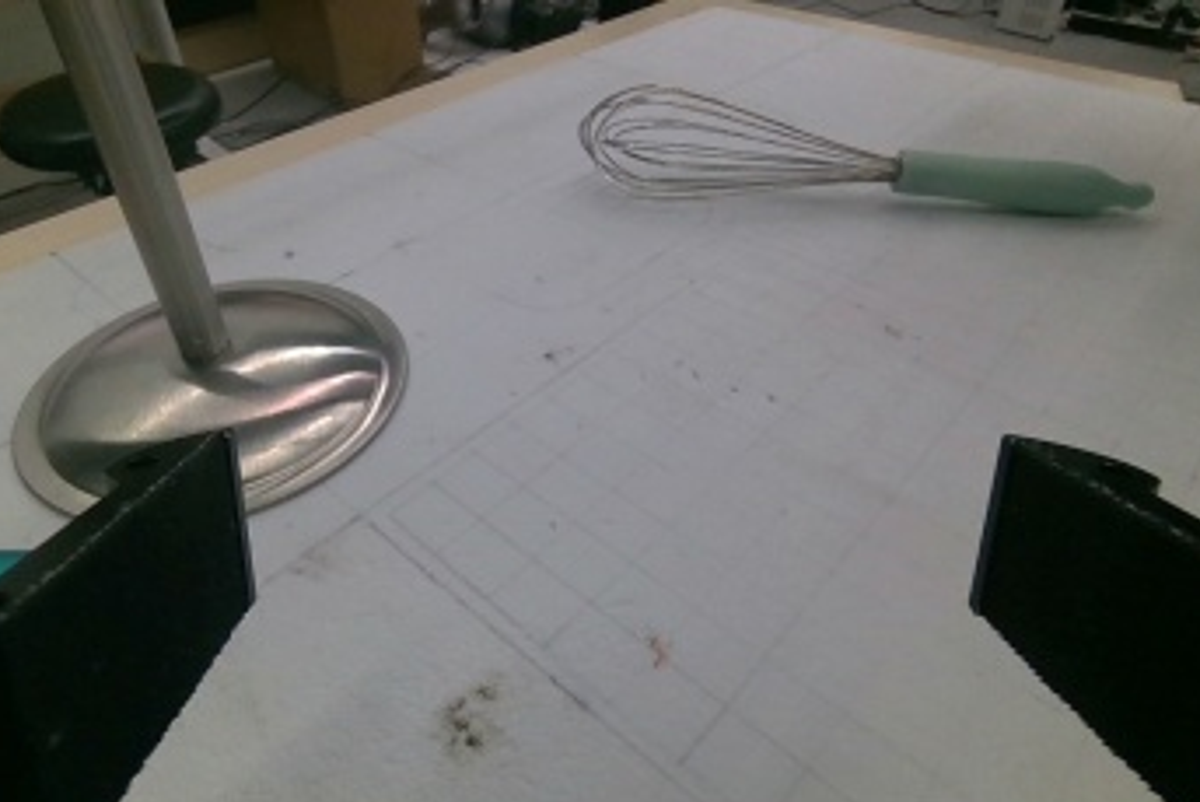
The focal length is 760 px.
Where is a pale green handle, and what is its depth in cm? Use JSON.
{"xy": [1047, 187], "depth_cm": 38.1}
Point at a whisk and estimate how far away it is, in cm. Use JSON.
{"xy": [676, 145], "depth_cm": 46.6}
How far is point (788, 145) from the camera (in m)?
0.46
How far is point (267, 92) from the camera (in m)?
2.30
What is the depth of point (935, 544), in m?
0.24
